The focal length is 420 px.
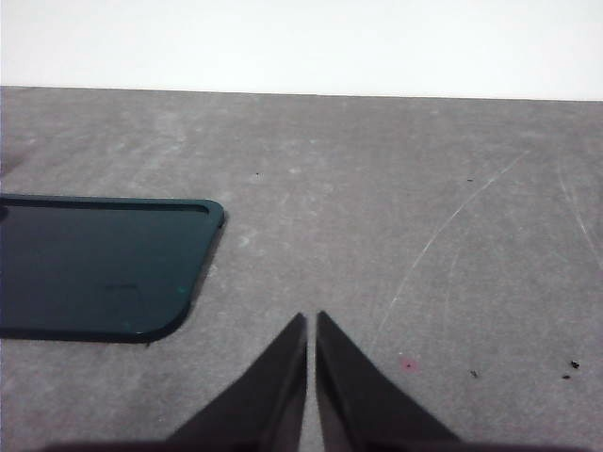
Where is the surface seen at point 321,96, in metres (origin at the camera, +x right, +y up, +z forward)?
(0.020, 0.205, 0.678)

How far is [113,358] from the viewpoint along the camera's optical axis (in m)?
0.251

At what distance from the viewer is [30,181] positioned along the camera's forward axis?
0.433 metres

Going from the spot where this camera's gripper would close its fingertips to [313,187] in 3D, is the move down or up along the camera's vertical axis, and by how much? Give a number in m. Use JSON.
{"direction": "up", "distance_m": 0.067}

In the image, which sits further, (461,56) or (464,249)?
(461,56)

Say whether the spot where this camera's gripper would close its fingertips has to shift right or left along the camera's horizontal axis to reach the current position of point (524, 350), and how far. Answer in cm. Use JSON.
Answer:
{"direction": "right", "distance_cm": 12.9}

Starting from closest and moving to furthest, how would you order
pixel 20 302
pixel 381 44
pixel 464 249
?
pixel 20 302
pixel 464 249
pixel 381 44

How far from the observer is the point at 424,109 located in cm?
63.0

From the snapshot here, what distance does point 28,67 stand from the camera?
691 millimetres

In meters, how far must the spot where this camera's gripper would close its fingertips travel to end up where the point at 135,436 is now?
0.145

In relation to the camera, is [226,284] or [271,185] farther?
[271,185]

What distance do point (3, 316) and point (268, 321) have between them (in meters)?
0.169

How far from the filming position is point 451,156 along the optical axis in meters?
0.492

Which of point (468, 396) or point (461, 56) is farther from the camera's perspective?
point (461, 56)

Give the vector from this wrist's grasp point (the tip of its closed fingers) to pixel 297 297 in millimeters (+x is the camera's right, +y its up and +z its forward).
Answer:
(-9, -21, 172)

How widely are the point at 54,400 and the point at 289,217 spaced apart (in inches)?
8.67

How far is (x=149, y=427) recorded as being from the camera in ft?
0.706

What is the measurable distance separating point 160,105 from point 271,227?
0.369 meters

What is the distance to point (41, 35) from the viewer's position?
66.3 cm

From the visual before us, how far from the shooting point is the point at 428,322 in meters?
0.277

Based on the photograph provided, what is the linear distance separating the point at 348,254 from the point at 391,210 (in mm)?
82

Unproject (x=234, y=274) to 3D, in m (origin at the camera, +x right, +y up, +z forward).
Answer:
(-0.056, -0.037, 0.315)

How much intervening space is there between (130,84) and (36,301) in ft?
1.670

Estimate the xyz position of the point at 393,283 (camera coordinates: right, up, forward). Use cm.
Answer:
(6.1, -4.3, 30.8)

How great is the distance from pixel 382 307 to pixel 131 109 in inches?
19.80

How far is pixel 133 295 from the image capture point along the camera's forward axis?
291 millimetres

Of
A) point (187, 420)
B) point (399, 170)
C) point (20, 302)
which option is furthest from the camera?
point (399, 170)
